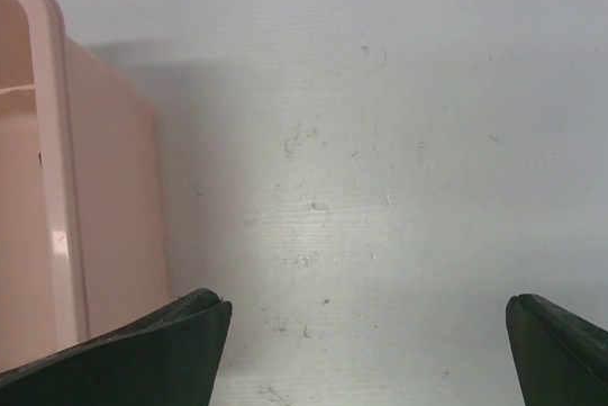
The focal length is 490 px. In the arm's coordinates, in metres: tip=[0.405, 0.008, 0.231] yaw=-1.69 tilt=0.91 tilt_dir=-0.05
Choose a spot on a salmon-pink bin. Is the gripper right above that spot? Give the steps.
Salmon-pink bin: pixel (36, 260)
Spot straight below the gripper: (396, 273)
Offset right in the picture ≈ -0.293 m
Offset up in the picture ≈ 0.010 m
Picture right, in the arm's axes = (cos(yaw), sin(yaw)) = (cos(-1.69), sin(-1.69)) = (-0.119, -0.993)
Picture up, in the arm's axes = (-sin(yaw), cos(yaw)) = (0.993, -0.119)
Move = offset right × picture right + offset up × picture up = -0.293 × (-0.119, -0.993) + 0.010 × (0.993, -0.119) = (0.045, 0.290) m
New position = tip + move = (0.405, 0.008) + (0.045, 0.290) = (0.450, 0.298) m
Length of the move = √(0.045² + 0.290²) = 0.293 m
Lined up (within 0.02 m)? 0.293 ≥ 0.02, so no
